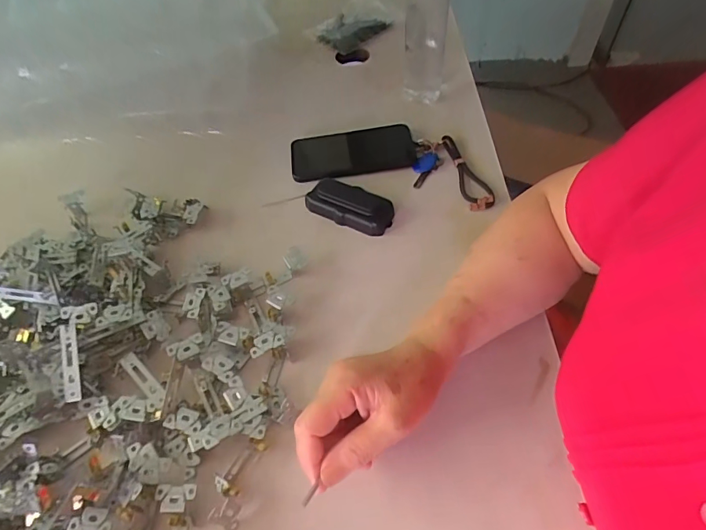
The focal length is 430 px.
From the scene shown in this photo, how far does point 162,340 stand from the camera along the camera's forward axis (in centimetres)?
42.7

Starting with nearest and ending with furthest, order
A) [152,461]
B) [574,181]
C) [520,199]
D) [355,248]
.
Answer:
[152,461]
[574,181]
[520,199]
[355,248]

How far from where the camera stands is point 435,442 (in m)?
0.361

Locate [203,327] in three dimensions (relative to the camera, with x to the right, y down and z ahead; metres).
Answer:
(-0.156, 0.065, 0.452)

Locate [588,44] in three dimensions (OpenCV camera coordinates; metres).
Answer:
(0.979, -0.919, 1.800)

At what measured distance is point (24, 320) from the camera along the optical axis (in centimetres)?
45.5

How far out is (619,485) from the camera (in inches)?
9.10

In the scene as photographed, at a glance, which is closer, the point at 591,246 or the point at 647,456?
the point at 647,456

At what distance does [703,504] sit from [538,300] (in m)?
0.228

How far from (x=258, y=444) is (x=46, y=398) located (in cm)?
19.2

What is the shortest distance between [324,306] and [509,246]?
0.640 ft

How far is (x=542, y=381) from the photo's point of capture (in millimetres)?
398

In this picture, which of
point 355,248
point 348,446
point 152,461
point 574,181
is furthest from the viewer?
point 355,248

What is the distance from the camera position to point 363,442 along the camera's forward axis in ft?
1.038

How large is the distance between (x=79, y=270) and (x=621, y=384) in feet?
1.688

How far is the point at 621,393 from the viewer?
24.5 cm

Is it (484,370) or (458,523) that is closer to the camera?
(458,523)

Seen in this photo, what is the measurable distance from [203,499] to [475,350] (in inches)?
10.51

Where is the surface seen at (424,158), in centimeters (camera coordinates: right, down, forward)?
(9.6, -14.3, 57.9)

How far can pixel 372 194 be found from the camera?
53.4cm

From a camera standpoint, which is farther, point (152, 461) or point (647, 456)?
point (152, 461)

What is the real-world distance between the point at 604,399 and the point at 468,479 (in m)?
0.145

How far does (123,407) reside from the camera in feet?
1.259
